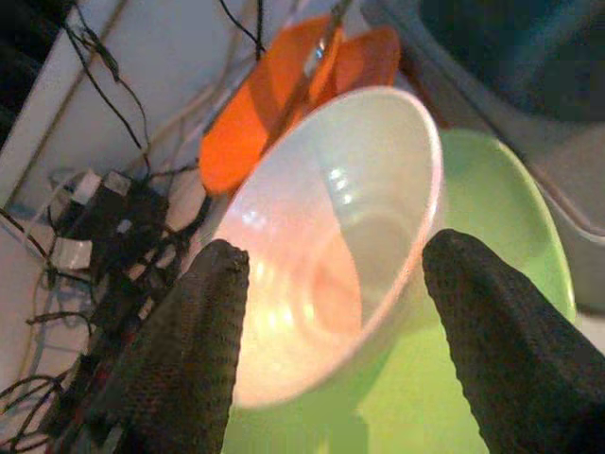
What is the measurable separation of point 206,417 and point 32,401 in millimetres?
608

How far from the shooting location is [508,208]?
0.576 feet

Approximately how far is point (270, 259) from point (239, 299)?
0.124 metres

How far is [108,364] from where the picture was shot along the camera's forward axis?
17.11 inches

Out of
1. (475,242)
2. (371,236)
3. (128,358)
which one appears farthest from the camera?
(371,236)

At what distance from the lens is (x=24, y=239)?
1.990ft

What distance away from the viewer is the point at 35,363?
1.799ft

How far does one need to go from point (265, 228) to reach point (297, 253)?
0.079 ft

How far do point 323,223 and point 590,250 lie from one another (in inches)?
4.89

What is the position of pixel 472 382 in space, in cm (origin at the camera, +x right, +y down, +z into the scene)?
(3.4, 3.1, 7.7)

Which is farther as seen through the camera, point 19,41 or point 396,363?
point 19,41

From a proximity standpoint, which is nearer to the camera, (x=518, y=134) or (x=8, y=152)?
(x=518, y=134)

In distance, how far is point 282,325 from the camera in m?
0.200

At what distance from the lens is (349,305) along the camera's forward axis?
0.664ft

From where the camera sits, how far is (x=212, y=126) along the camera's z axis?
0.403 m

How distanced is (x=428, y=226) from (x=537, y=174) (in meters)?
0.112

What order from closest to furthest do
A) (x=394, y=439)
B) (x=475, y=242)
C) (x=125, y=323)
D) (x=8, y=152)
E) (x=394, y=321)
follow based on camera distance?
(x=475, y=242), (x=394, y=321), (x=394, y=439), (x=125, y=323), (x=8, y=152)

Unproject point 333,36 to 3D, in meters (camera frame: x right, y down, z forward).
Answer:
(0.020, -0.146, 0.283)

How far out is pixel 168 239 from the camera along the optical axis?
49.2cm

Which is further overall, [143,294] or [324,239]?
[143,294]

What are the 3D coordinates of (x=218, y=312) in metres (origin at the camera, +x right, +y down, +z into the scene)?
(-0.018, 0.017, 0.078)

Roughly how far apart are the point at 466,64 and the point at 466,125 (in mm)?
70

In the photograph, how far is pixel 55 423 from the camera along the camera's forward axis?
43.0cm
